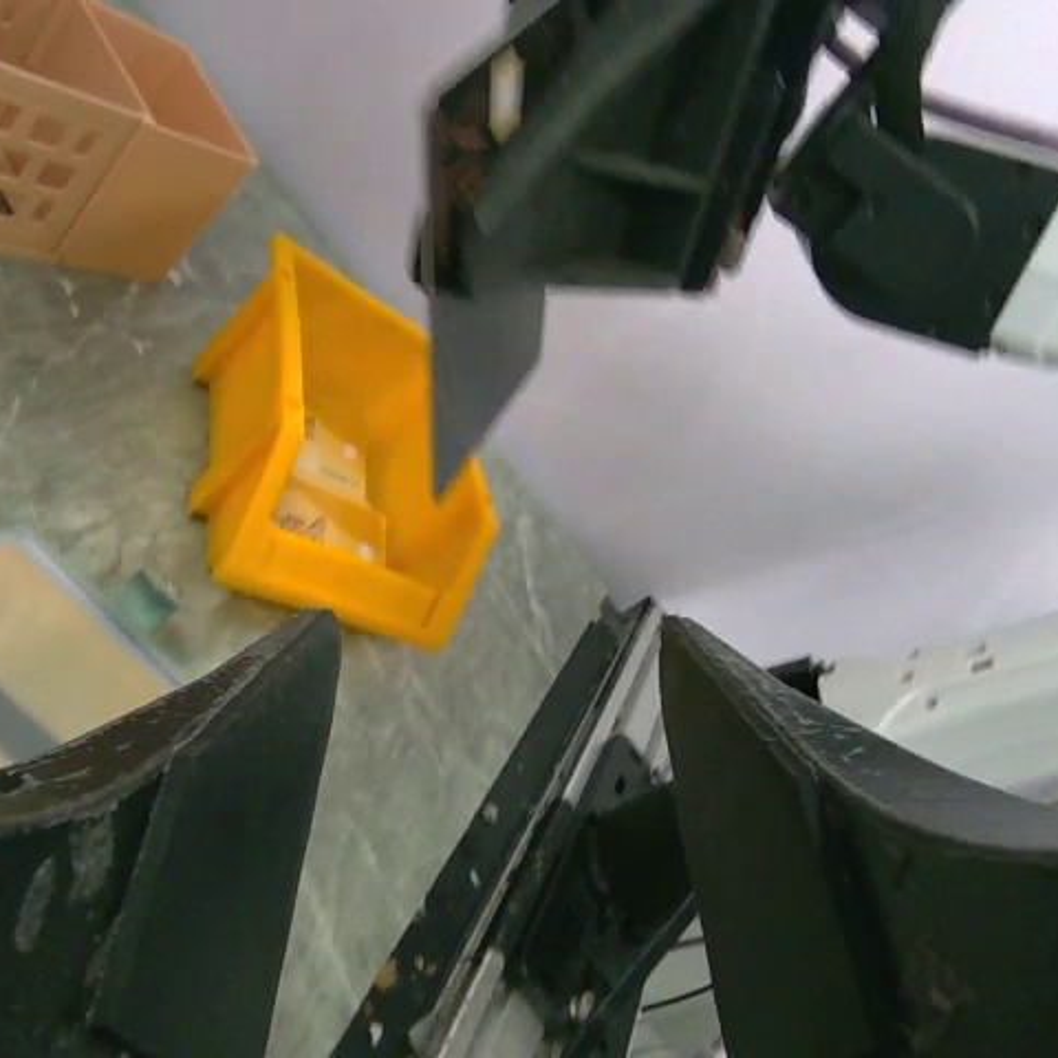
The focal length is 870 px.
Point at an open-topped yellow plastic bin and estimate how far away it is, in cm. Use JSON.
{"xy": [296, 375], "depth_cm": 36.2}
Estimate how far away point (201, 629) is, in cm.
35.1
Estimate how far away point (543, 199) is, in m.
0.15
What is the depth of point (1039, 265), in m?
0.26
